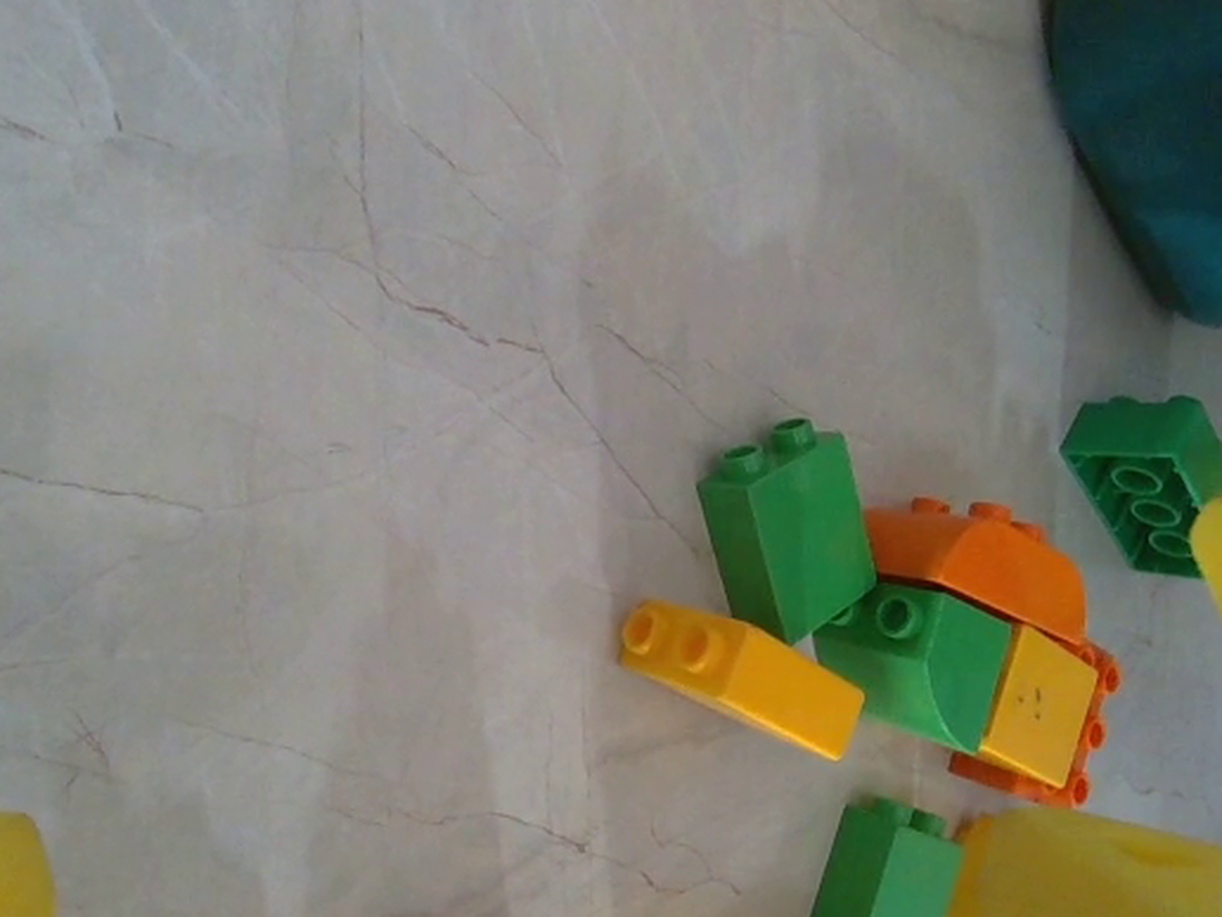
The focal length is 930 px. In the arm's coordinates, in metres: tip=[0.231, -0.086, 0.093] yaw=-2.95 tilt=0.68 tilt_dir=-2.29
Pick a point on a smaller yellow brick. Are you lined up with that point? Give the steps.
Smaller yellow brick: pixel (721, 659)
Spot straight below the gripper: (262, 694)
Error right in the image: about 0.077 m
Error up in the image: about 0.002 m
Image right, in the arm's axes = (cos(yaw), sin(yaw)) = (cos(-2.95), sin(-2.95)) = (-0.982, -0.190)
Image up, in the arm's axes = (-sin(yaw), cos(yaw)) = (0.190, -0.982)
Move = error right * image right + error up * image up = 0.077 * (-0.982, -0.190) + 0.002 * (0.190, -0.982) = (-0.075, -0.017) m
New position = tip + move = (0.231, -0.086) + (-0.075, -0.017) = (0.156, -0.103) m
Length of the move = sqrt((-0.075)^2 + (-0.017)^2) = 0.077 m
Lined up (within 0.02 m)? 0.077 >= 0.02, so no
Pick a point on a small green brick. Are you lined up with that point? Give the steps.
Small green brick: pixel (780, 498)
Spot straight below the gripper: (262, 694)
Error right in the image: about 0.105 m
Error up in the image: about 0.031 m
Image right, in the arm's axes = (cos(yaw), sin(yaw)) = (cos(-2.95), sin(-2.95)) = (-0.982, -0.190)
Image up, in the arm's axes = (-sin(yaw), cos(yaw)) = (0.190, -0.982)
Move = error right * image right + error up * image up = 0.105 * (-0.982, -0.190) + 0.031 * (0.190, -0.982) = (-0.097, -0.050) m
New position = tip + move = (0.231, -0.086) + (-0.097, -0.050) = (0.134, -0.136) m
Length of the move = sqrt((-0.097)^2 + (-0.050)^2) = 0.109 m
Lined up (within 0.02 m)? 0.109 >= 0.02, so no
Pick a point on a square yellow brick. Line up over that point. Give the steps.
Square yellow brick: pixel (1047, 683)
Spot straight below the gripper: (262, 694)
Error right in the image: about 0.182 m
Error up in the image: about -0.016 m
Image right, in the arm's axes = (cos(yaw), sin(yaw)) = (cos(-2.95), sin(-2.95)) = (-0.982, -0.190)
Image up, in the arm's axes = (-sin(yaw), cos(yaw)) = (0.190, -0.982)
Move = error right * image right + error up * image up = 0.182 * (-0.982, -0.190) + (-0.016) * (0.190, -0.982) = (-0.182, -0.019) m
New position = tip + move = (0.231, -0.086) + (-0.182, -0.019) = (0.049, -0.105) m
Length of the move = sqrt((-0.182)^2 + (-0.019)^2) = 0.183 m
Lined up already (within 0.02 m)? 0.183 >= 0.02, so no
